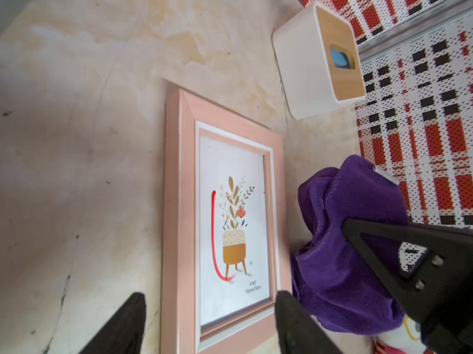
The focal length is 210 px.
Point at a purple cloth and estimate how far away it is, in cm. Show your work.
Position in the image: (340, 290)
Endpoints: (345, 332), (353, 155)
Span in pixels = sqrt((353 - 345)^2 + (332 - 155)^2) = 177 px
Actual span: about 15.7 cm
Distance = focal length * actual span / span in pixels = 210 * 15.7 / 177 = 18.6 cm
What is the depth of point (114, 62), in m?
0.15
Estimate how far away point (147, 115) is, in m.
0.16
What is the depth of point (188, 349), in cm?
14.6
